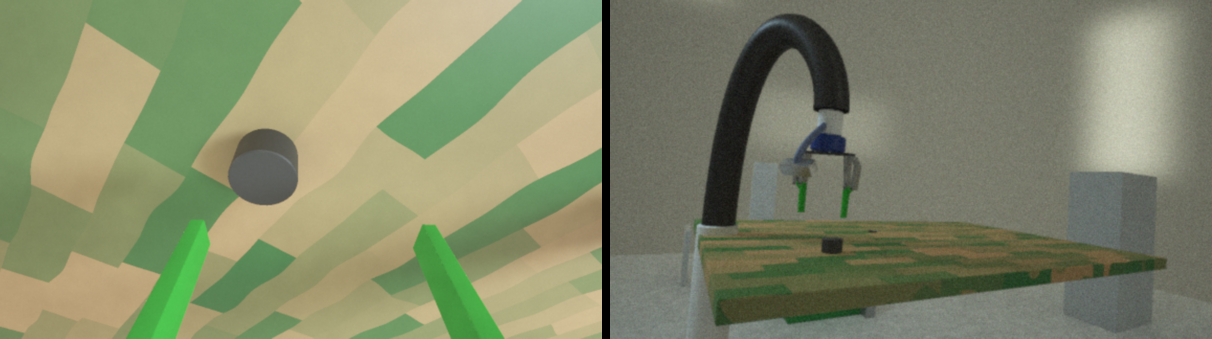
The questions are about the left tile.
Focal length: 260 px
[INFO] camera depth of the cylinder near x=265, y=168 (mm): 152
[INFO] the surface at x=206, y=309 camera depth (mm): 301
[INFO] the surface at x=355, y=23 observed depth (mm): 134
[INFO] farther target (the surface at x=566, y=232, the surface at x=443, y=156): surface at x=566, y=232
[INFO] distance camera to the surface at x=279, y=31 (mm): 136
